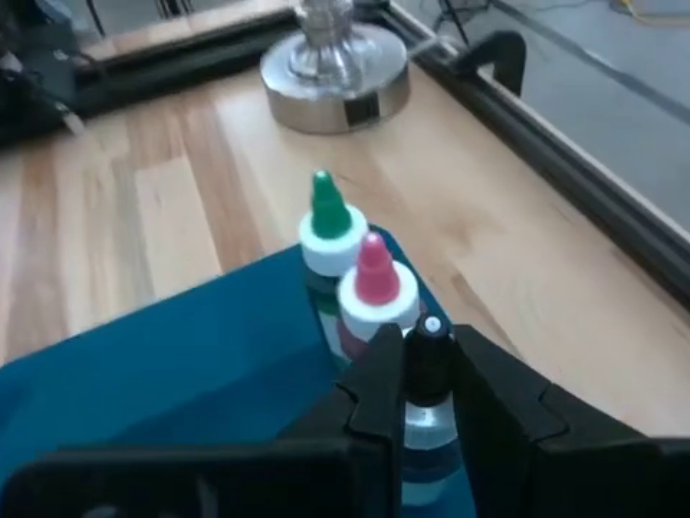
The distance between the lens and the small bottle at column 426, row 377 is 9.8 cm.
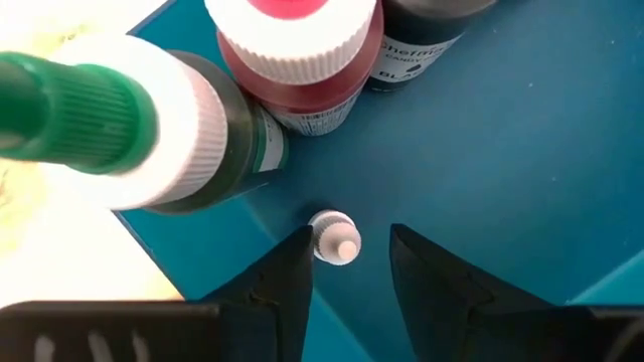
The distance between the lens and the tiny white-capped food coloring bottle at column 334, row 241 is 11.6 cm.
